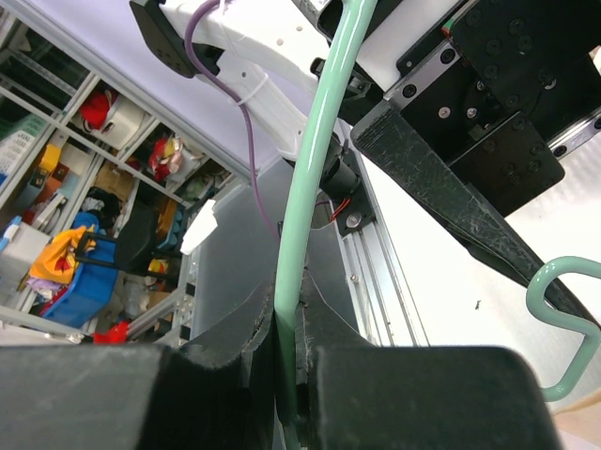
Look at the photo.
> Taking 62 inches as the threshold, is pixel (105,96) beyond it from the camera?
yes
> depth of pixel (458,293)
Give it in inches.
17.8
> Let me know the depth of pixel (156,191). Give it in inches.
102.7
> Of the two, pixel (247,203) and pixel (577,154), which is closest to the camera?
pixel (577,154)
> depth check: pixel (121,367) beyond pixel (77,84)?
no
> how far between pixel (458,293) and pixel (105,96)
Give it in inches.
89.3
